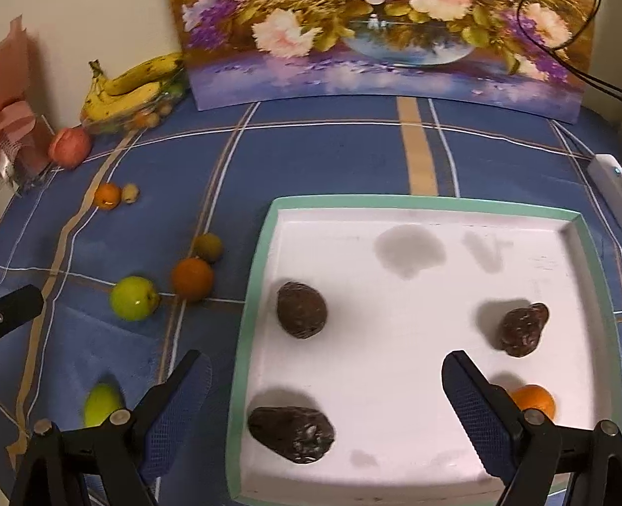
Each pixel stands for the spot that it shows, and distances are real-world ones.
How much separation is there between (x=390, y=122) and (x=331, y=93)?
0.103m

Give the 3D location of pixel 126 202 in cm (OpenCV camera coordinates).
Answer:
(-22.6, -6.5, 32.0)

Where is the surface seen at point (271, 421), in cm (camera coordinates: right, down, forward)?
(-2.5, 10.3, 16.6)

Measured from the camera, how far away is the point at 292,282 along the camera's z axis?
0.240 metres

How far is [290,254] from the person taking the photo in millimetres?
253

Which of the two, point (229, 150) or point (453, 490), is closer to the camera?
point (453, 490)

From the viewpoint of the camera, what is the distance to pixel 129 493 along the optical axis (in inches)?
1.55

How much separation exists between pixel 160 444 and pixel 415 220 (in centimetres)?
24.2

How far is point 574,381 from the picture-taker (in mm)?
157

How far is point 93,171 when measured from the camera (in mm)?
390

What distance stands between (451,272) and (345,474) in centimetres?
17.1

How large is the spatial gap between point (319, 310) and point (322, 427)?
0.076 metres

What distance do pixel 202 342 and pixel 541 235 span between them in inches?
12.48

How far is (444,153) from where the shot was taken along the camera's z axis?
0.286 meters

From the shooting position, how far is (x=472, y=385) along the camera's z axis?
78 mm

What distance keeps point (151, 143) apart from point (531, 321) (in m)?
0.494

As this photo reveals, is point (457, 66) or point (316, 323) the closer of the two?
point (316, 323)

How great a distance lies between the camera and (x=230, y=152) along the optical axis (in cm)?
33.4

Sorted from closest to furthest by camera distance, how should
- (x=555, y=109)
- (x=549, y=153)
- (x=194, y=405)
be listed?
(x=194, y=405), (x=549, y=153), (x=555, y=109)

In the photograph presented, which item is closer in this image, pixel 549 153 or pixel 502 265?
pixel 502 265

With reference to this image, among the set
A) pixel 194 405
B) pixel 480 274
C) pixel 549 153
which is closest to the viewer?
pixel 194 405

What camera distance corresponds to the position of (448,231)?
244mm

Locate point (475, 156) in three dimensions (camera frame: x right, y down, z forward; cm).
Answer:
(17.5, -10.6, 28.2)
